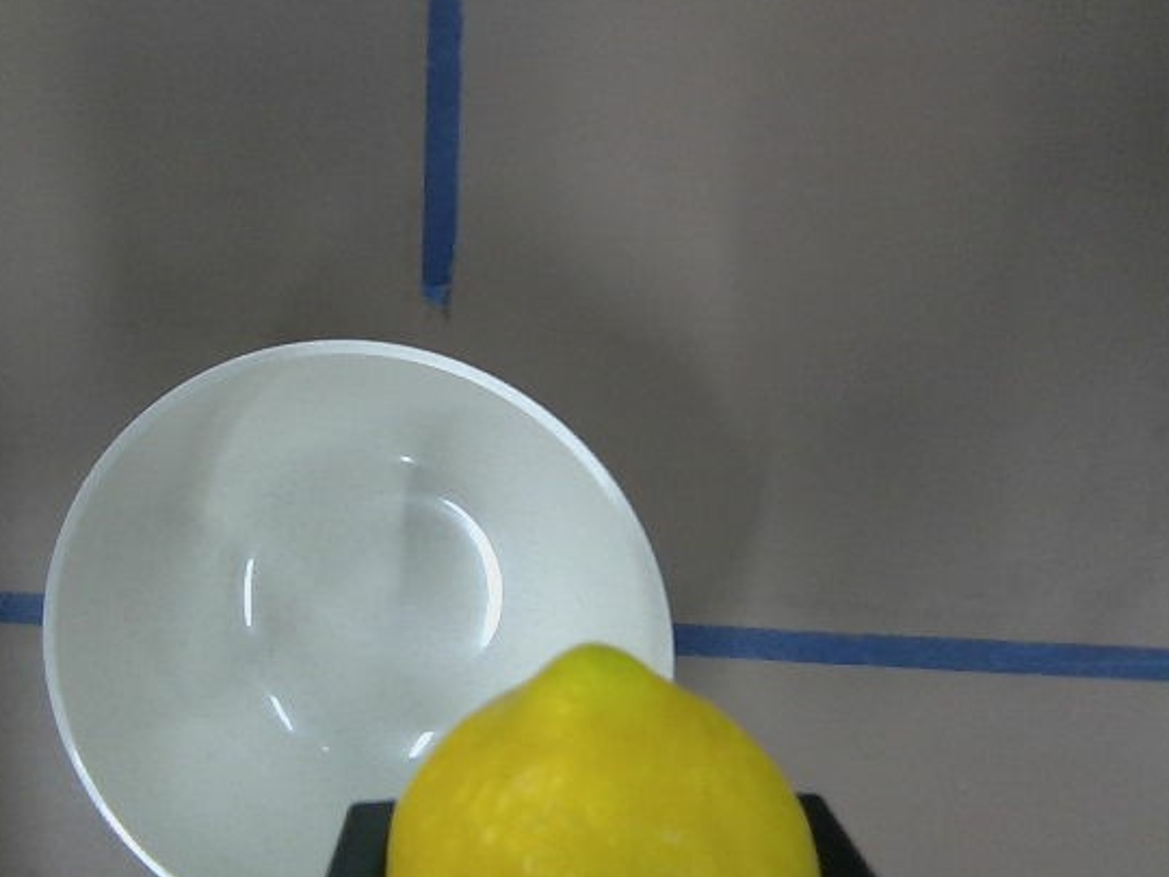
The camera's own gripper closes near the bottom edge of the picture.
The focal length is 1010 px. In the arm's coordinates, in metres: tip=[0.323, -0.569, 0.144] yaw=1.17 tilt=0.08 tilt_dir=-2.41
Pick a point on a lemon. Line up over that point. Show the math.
Lemon: at (602, 845)
Spot straight below the gripper: (586, 639)
Offset right in the image ≈ 0.003 m
Offset up in the image ≈ 0.018 m (measured in the arm's xy plane; from this camera angle, the point appears below the landing spot)
Image right, in the arm's axes = (cos(yaw), sin(yaw)) = (cos(1.17), sin(1.17)) = (0.390, 0.921)
Image up, in the arm's axes = (-sin(yaw), cos(yaw)) = (-0.921, 0.390)
Move = offset right × image right + offset up × image up = 0.003 × (0.390, 0.921) + 0.018 × (-0.921, 0.390) = (-0.015, 0.010) m
New position = tip + move = (0.323, -0.569) + (-0.015, 0.010) = (0.308, -0.559) m
Distance to move = √((-0.015)² + 0.010²) = 0.018 m
Lined up already (within 0.02 m)? 0.018 < 0.02, so yes
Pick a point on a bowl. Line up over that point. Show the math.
Bowl: at (343, 540)
Spot straight below the gripper: (586, 639)
Offset right in the image ≈ -0.072 m
Offset up in the image ≈ 0.032 m
Image right, in the arm's axes = (cos(yaw), sin(yaw)) = (cos(1.17), sin(1.17)) = (0.390, 0.921)
Image up, in the arm's axes = (-sin(yaw), cos(yaw)) = (-0.921, 0.390)
Move = offset right × image right + offset up × image up = -0.072 × (0.390, 0.921) + 0.032 × (-0.921, 0.390) = (-0.058, -0.054) m
New position = tip + move = (0.323, -0.569) + (-0.058, -0.054) = (0.265, -0.623) m
Distance to move = √((-0.058)² + (-0.054)²) = 0.079 m
Lined up already (within 0.02 m)? 0.079 ≥ 0.02, so no
